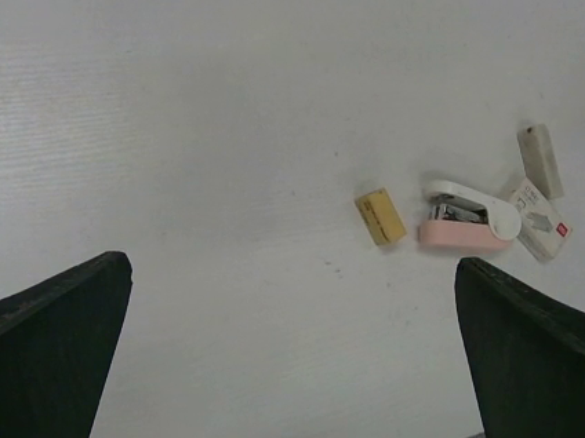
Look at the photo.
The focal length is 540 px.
Question: how far do the fingers have to go forward to get to the tan block seen at (380, 215)
Answer: 11.9cm in the pointing direction.

Question: how far do the fingers have to go forward to get to the cream block seen at (540, 154)
Answer: 18.6cm in the pointing direction.

Question: left or right to line up w/ the tan block seen at (380, 215)?
Answer: Confirmed: right.

Question: Where does the cream block seen at (540, 154) sit, left or right, with respect to the gripper?
Answer: I'm going with right.

